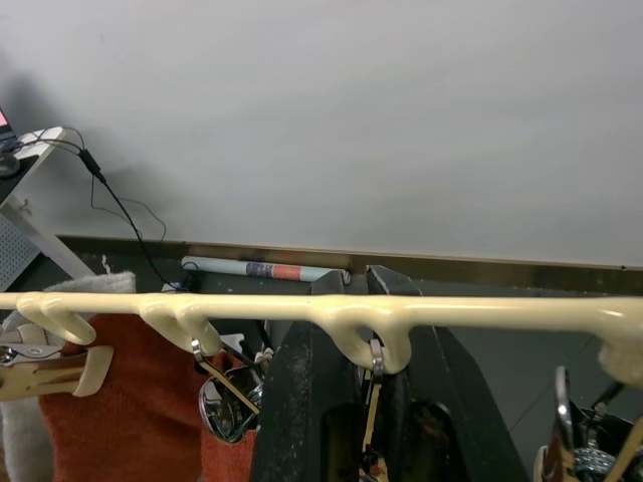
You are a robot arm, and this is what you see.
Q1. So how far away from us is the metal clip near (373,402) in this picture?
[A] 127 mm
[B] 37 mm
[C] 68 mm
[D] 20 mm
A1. [C]

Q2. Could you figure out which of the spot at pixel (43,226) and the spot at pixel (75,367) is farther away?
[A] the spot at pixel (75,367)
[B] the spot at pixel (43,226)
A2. [B]

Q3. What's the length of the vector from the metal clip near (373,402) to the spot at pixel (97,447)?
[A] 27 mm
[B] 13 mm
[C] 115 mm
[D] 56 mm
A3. [C]

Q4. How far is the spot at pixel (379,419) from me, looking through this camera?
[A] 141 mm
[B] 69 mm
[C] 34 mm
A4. [B]

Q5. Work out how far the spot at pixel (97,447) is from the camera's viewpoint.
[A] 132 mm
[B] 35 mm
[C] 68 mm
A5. [A]

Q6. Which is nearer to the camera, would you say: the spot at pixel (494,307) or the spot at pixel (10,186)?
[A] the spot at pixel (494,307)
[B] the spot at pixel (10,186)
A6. [A]

